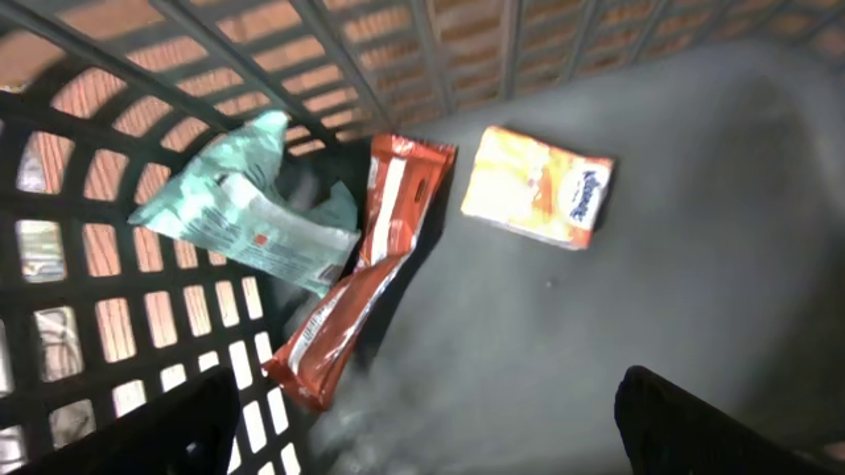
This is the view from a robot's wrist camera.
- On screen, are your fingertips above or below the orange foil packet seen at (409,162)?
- below
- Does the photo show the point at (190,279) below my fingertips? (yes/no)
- no
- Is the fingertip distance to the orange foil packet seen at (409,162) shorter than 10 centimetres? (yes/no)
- no
